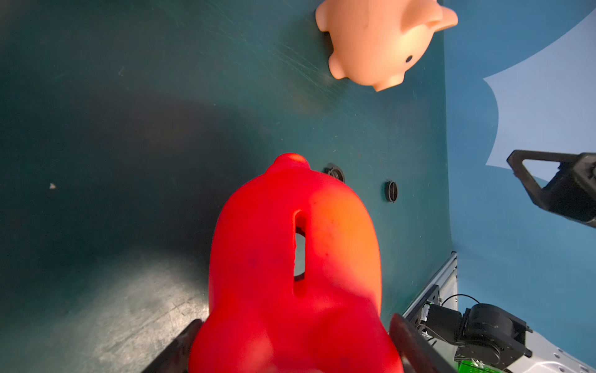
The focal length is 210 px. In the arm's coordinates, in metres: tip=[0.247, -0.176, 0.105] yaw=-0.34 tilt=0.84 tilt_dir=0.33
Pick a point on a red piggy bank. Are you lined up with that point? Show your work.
Red piggy bank: at (284, 323)
Spot straight below the gripper: (295, 310)
Error right in the picture ~ -0.017 m
Error up in the picture ~ 0.007 m, ignoring height (the point only appears below the landing spot because of the viewpoint)
Picture right, in the arm's axes = (cos(yaw), sin(yaw)) = (cos(-0.34), sin(-0.34)) = (0.943, -0.333)
Picture up, in the arm's axes = (-sin(yaw), cos(yaw)) = (0.333, 0.943)
Move = error right * picture right + error up * picture up = -0.017 * (0.943, -0.333) + 0.007 * (0.333, 0.943) = (-0.014, 0.012) m
Target = tip + move = (0.247, -0.176) + (-0.014, 0.012) = (0.233, -0.164) m
Distance to move = sqrt((-0.014)**2 + 0.012**2) = 0.018 m
Lined up (within 0.02 m)? 0.018 < 0.02, so yes
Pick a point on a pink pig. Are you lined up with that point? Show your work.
Pink pig: at (381, 33)
Spot straight below the gripper: (295, 310)
Error right in the picture ~ 0.121 m
Error up in the picture ~ 0.187 m
Picture right, in the arm's axes = (cos(yaw), sin(yaw)) = (cos(-0.34), sin(-0.34)) = (0.943, -0.333)
Picture up, in the arm's axes = (-sin(yaw), cos(yaw)) = (0.333, 0.943)
Move = error right * picture right + error up * picture up = 0.121 * (0.943, -0.333) + 0.187 * (0.333, 0.943) = (0.176, 0.136) m
Target = tip + move = (0.247, -0.176) + (0.176, 0.136) = (0.423, -0.040) m
Distance to move = sqrt(0.176**2 + 0.136**2) = 0.222 m
Lined up (within 0.02 m)? 0.222 >= 0.02, so no
